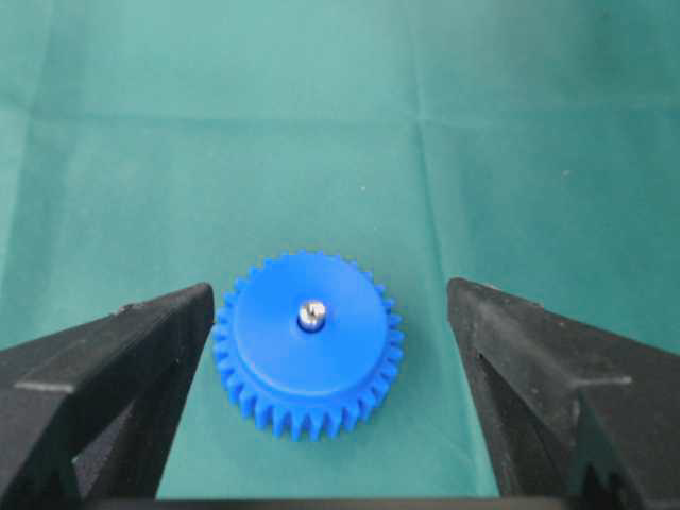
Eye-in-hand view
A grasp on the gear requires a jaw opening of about 0.09 metres.
